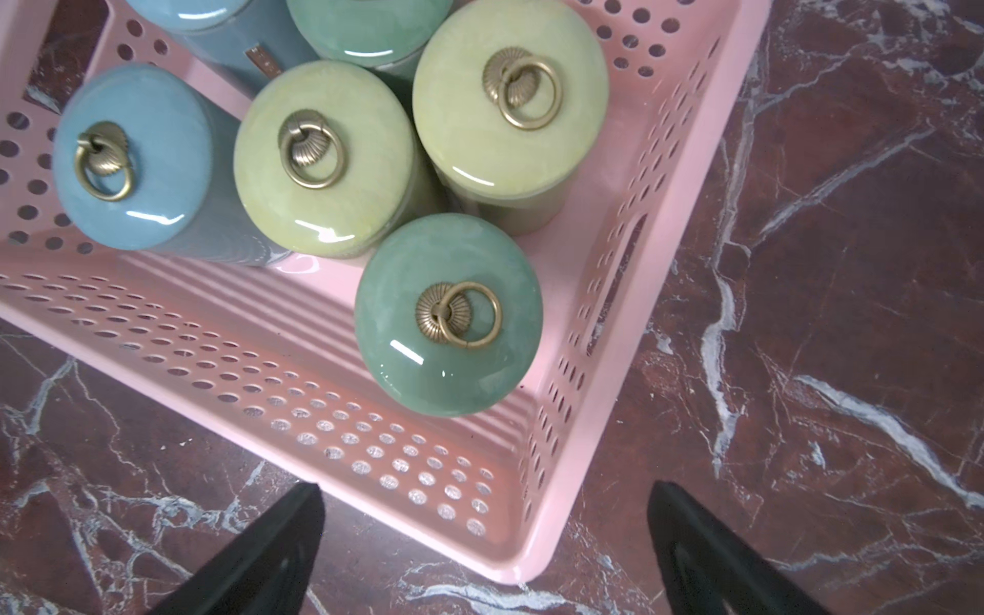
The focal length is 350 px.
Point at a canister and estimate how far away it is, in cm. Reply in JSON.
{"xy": [510, 84], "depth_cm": 13.0}
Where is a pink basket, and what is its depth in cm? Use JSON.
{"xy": [233, 342], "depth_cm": 22.4}
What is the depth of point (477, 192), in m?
0.15
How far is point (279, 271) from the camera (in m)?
0.24
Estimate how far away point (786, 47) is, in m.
0.21
